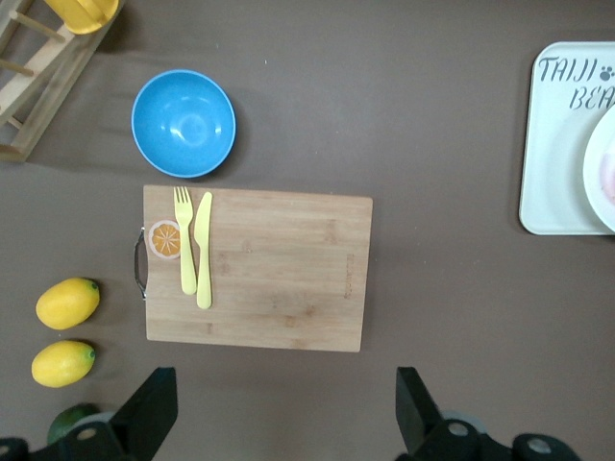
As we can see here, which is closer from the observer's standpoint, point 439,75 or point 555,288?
point 439,75

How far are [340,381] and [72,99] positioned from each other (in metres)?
0.580

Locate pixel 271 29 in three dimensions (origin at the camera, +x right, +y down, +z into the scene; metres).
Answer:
(-0.054, -0.282, 0.508)

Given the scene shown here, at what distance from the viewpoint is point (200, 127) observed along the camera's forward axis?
51.6cm

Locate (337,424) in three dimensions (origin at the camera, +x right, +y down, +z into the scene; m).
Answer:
(0.044, 0.313, 0.609)

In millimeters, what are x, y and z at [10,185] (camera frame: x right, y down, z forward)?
(-442, -72, 543)

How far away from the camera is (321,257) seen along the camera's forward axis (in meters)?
0.547

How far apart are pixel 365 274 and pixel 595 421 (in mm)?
460

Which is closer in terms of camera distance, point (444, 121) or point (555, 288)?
point (444, 121)

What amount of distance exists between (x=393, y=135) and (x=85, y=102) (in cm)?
44.1

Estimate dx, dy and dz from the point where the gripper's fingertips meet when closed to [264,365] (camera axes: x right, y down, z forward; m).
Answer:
(-0.063, 0.146, 0.427)

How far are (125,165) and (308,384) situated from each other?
0.437m

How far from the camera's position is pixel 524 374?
593 millimetres

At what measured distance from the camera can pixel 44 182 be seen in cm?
54.2

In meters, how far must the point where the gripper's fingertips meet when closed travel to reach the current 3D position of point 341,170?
0.411

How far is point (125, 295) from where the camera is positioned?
1.875 ft

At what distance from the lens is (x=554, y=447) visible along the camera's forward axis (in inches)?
3.64

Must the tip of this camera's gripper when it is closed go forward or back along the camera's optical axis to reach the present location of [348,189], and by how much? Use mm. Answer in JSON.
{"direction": "forward", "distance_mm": 381}

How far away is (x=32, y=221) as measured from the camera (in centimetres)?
55.2

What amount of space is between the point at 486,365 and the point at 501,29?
1.640 feet

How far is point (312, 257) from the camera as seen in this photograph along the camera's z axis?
21.54 inches

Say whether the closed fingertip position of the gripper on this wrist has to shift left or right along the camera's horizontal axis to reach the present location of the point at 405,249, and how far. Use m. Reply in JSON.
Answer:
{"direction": "right", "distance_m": 0.152}

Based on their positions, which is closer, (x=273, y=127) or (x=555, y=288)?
(x=273, y=127)

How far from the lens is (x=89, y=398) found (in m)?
0.601

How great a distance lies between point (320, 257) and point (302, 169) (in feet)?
0.431
